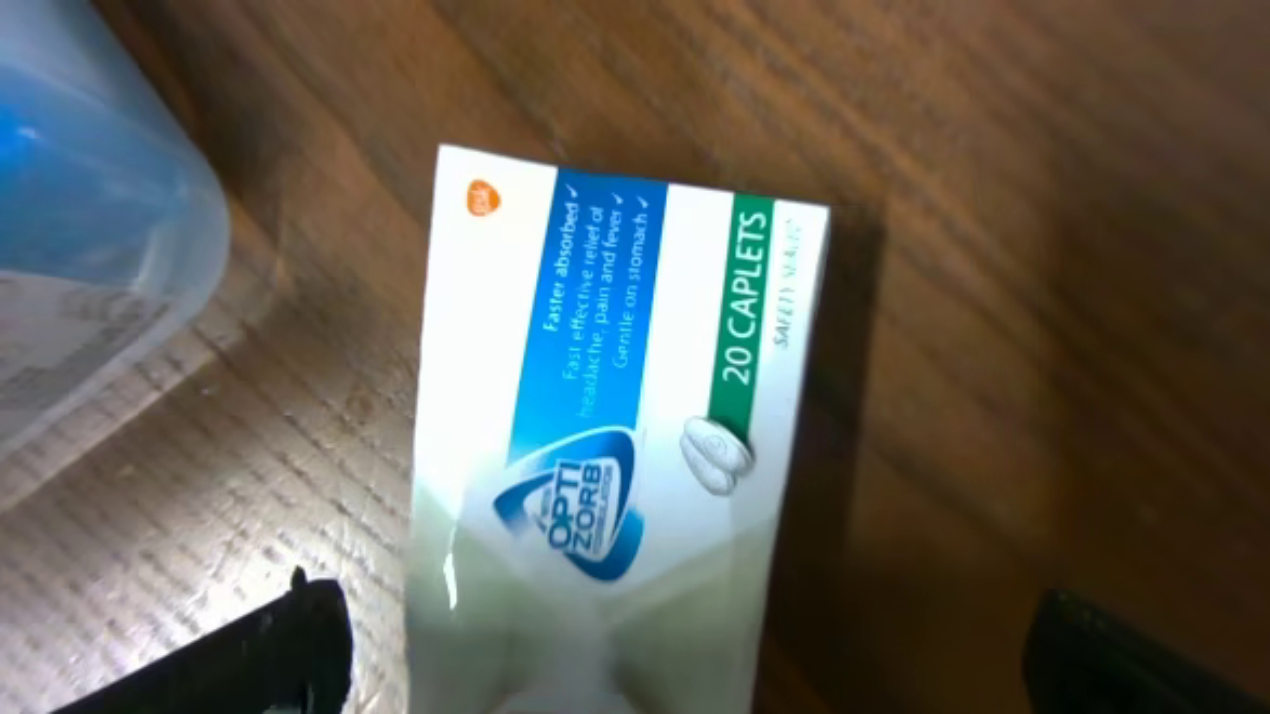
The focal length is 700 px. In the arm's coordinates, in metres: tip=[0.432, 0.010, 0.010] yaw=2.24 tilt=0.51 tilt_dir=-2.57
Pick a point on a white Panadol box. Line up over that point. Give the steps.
White Panadol box: pixel (622, 288)
Spot straight below the gripper: (684, 644)
Gap right in the picture ≈ -0.009 m
Gap up in the picture ≈ 0.045 m
Picture right, in the arm's axes = (cos(yaw), sin(yaw)) = (cos(2.24), sin(2.24)) = (-0.620, 0.784)
Picture up, in the arm's axes = (-sin(yaw), cos(yaw)) = (-0.784, -0.620)
Move = gap right · picture right + gap up · picture up = -0.009 · (-0.620, 0.784) + 0.045 · (-0.784, -0.620) = (-0.030, -0.035) m
Target = tip + move = (0.432, 0.010) + (-0.030, -0.035) = (0.402, -0.025) m
Distance to move = √((-0.030)² + (-0.035)²) = 0.046 m
Lined up before moving (within 0.02 m)? 0.046 ≥ 0.02, so no
